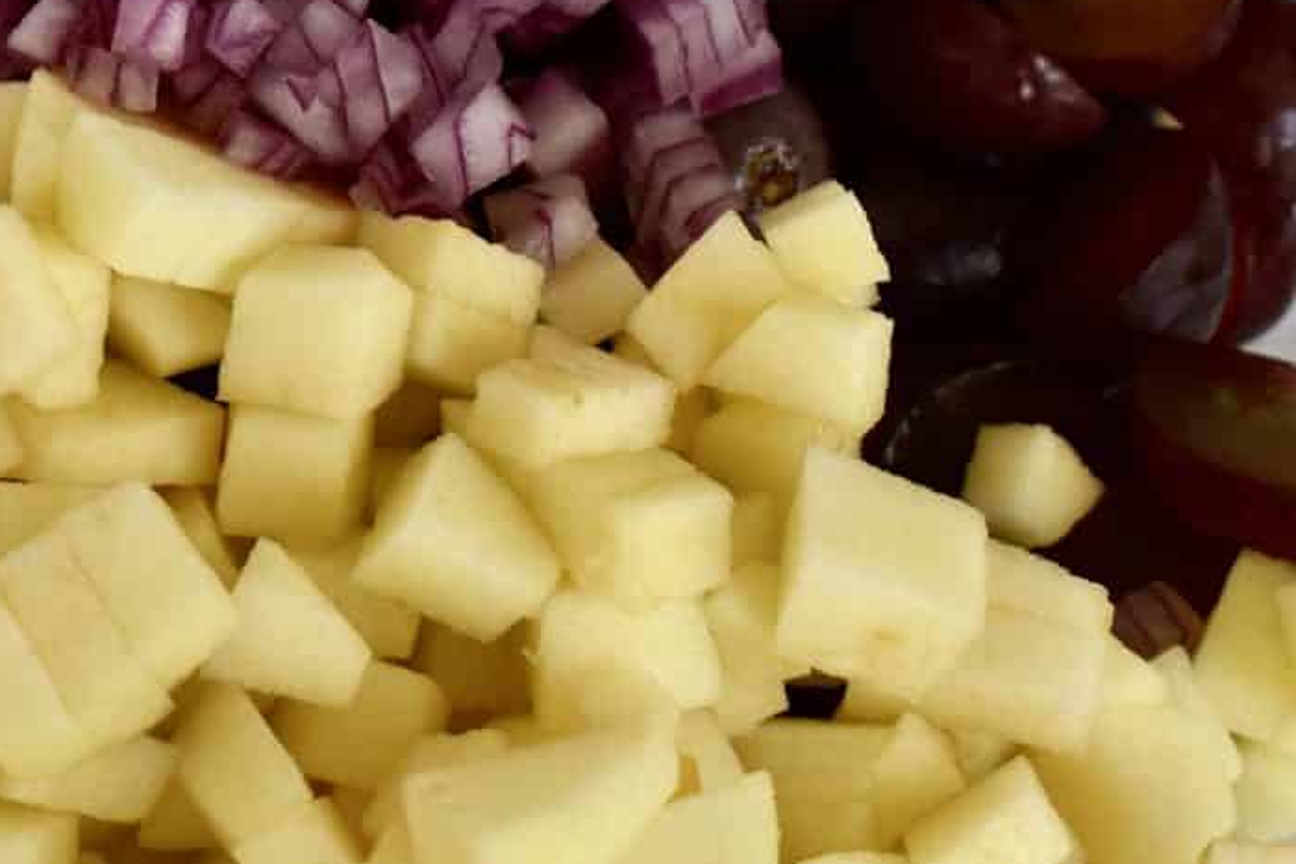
1. What distance is the apple cube with yellow skin at (182, 208) from the camera at? [millimetres]
322 mm.
2. Give me a length estimate for the apple cube with yellow skin at (182, 208). [millimetres]
20 mm.
